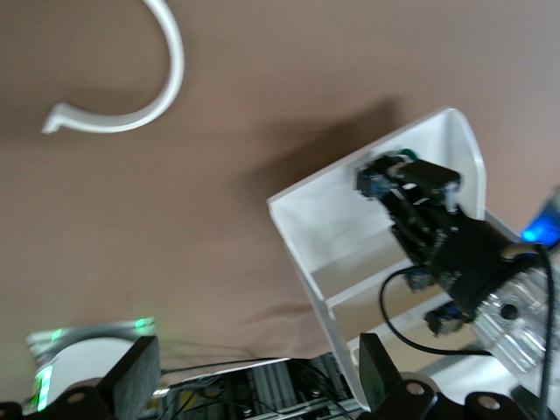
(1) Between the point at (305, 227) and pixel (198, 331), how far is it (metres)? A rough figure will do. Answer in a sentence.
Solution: Taking depth into account, pixel (198, 331) and the point at (305, 227) are 0.37 m apart.
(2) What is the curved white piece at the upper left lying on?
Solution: A brown surface
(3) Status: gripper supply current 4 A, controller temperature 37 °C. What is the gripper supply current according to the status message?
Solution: The gripper supply current is 4 A.
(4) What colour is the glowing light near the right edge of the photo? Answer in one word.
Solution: Blue
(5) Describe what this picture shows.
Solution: A black robot arm reaches over a white open bin on a brown surface, with a curved white piece at the upper left and dark gripper fingers along the bottom edge.
